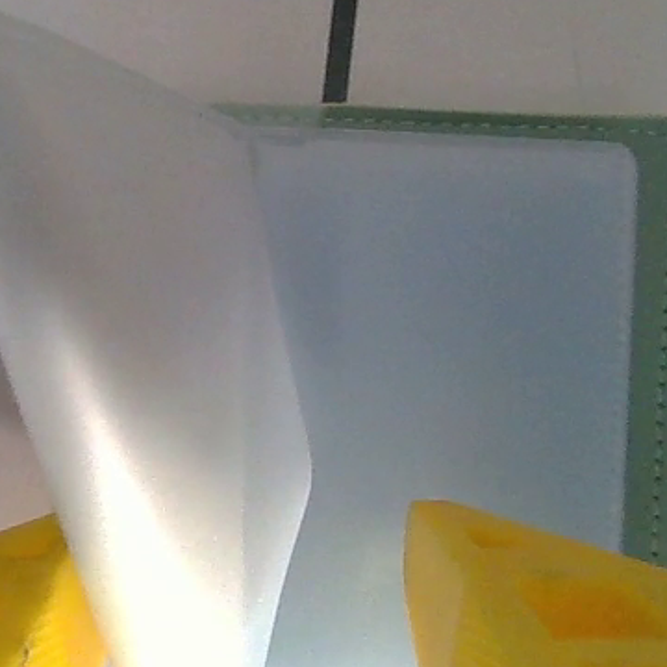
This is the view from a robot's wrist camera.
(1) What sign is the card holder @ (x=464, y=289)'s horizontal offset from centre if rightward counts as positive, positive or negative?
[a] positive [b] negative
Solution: [a]
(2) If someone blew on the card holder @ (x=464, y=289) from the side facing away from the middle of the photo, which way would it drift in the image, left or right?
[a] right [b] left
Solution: [b]
